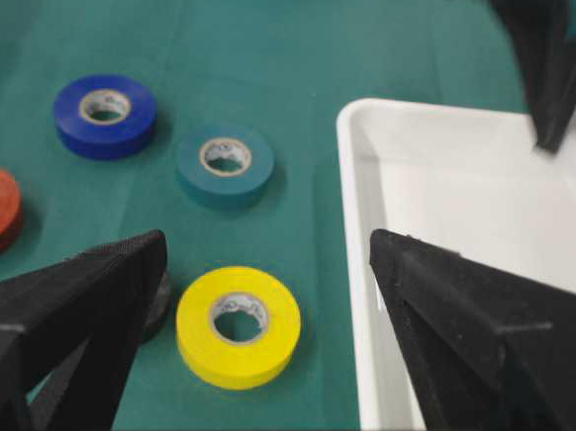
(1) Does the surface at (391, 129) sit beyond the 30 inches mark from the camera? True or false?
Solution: False.
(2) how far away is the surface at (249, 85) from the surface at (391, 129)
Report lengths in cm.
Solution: 12.9 centimeters.
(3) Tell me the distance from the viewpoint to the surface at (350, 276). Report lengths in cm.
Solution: 39.0 centimeters.
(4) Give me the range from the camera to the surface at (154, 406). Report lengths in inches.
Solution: 14.1 inches.
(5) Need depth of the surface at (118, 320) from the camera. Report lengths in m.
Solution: 0.130 meters.
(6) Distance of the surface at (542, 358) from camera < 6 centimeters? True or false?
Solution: False.
